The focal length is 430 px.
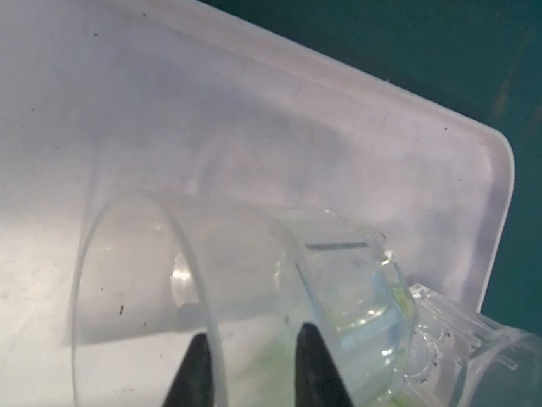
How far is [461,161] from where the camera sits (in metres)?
0.26

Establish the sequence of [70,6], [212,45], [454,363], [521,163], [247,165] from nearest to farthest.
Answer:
[70,6] → [212,45] → [247,165] → [454,363] → [521,163]

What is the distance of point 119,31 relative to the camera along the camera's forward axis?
0.431 feet

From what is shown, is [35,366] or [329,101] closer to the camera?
[35,366]

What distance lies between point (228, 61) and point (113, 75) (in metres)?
0.04

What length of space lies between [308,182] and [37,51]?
12.1 cm

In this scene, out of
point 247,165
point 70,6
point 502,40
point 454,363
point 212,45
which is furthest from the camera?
point 502,40

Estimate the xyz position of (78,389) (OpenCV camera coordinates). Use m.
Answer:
(-0.070, 0.061, 0.166)

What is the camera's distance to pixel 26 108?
12.5 cm

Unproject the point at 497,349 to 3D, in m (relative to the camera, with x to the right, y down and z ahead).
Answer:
(0.099, 0.057, 0.211)

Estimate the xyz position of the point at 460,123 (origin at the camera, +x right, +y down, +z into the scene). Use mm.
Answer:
(106, -44, 242)

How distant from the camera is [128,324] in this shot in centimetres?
16.6

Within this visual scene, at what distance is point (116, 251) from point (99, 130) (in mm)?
42

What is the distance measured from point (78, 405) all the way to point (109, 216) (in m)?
0.07

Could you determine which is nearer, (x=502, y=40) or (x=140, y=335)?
(x=140, y=335)

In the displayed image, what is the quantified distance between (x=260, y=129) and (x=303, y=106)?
0.075ft

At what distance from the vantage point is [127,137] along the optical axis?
0.476ft

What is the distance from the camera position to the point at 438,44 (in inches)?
8.75

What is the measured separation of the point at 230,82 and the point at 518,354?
165 mm

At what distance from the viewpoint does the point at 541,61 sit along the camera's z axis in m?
0.28

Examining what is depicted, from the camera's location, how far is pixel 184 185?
16.3 cm

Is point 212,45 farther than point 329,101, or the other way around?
point 329,101

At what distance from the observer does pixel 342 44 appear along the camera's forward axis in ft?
0.61
